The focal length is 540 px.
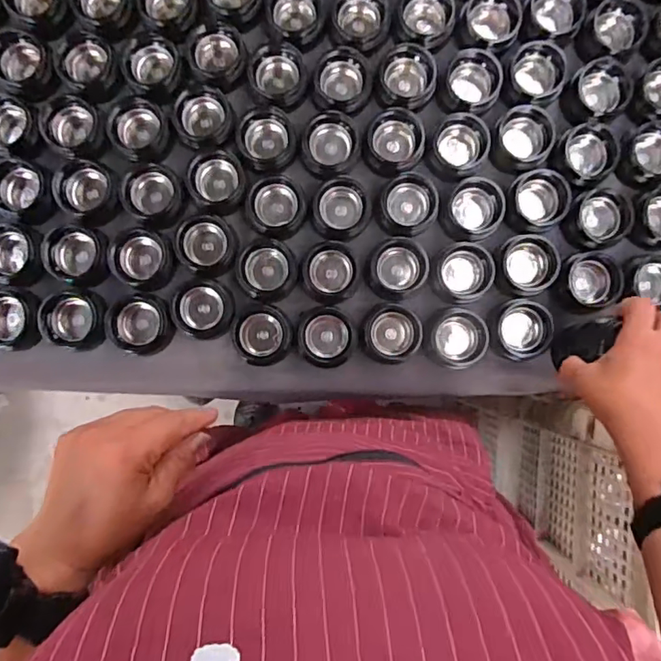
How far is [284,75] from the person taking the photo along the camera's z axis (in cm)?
60.4

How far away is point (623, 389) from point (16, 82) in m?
0.688

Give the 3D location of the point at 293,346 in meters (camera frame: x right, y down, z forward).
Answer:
(-0.040, 0.018, 0.569)

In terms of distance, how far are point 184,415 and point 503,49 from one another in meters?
0.540

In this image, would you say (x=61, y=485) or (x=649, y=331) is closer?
(x=61, y=485)

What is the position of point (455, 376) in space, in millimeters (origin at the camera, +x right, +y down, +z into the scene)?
(143, 53, 616)

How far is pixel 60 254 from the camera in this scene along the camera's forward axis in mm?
570

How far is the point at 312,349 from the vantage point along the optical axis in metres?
0.574

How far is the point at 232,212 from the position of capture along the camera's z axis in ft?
1.917

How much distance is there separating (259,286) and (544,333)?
314 millimetres

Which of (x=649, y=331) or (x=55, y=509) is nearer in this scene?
(x=55, y=509)

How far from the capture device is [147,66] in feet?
1.932

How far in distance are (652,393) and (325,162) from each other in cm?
39.2

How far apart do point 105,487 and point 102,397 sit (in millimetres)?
1077

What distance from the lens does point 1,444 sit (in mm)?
1356

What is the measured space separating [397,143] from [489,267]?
172 millimetres

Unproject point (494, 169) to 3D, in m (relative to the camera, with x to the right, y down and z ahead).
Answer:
(0.183, -0.180, 0.602)

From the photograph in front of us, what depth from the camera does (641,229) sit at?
0.593 meters

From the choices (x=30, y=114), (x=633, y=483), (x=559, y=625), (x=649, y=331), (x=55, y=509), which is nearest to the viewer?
(x=559, y=625)

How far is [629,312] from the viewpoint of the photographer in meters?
0.499

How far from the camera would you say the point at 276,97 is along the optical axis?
587 millimetres

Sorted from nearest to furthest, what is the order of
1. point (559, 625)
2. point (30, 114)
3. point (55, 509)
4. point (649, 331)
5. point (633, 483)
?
point (559, 625) < point (55, 509) < point (633, 483) < point (649, 331) < point (30, 114)
